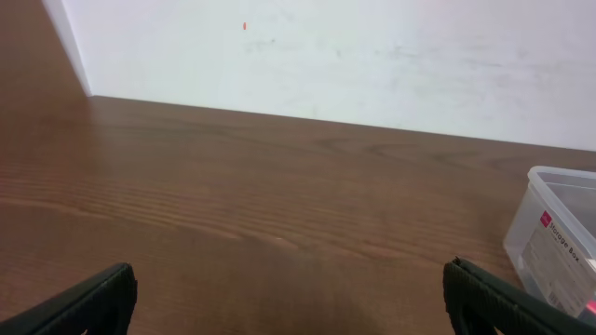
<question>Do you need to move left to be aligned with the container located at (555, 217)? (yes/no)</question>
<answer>no</answer>
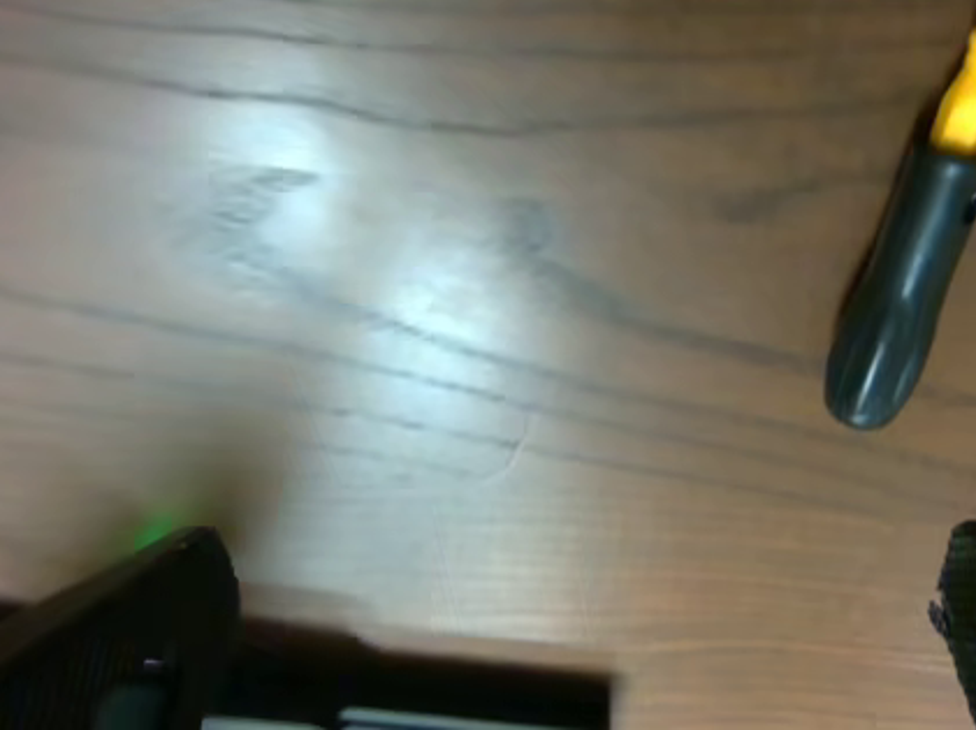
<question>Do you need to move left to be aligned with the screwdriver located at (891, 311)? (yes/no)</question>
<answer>no</answer>
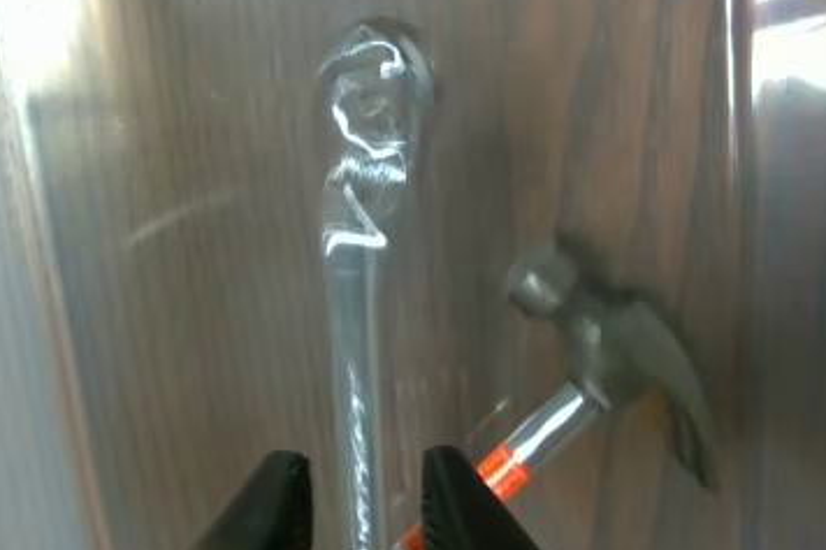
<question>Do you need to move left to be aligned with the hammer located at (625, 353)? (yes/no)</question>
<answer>no</answer>
